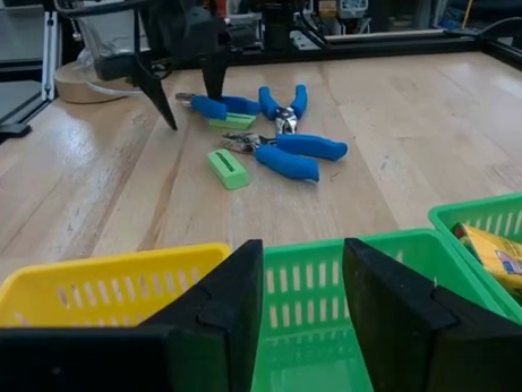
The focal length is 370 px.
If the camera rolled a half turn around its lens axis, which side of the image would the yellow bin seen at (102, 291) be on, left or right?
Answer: right
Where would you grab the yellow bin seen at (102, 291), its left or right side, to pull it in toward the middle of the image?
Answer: right
